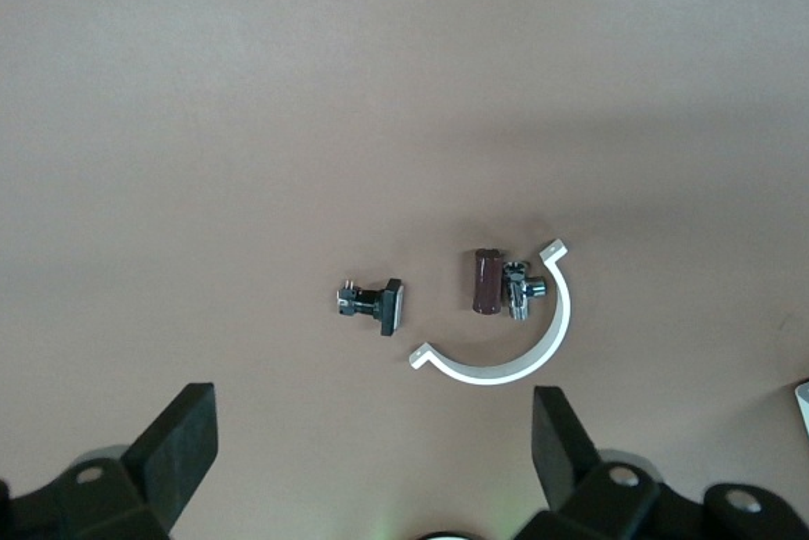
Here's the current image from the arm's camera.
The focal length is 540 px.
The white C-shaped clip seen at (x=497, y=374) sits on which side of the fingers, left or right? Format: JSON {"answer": "right"}
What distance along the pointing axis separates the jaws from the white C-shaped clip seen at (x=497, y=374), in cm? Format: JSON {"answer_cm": 39.2}
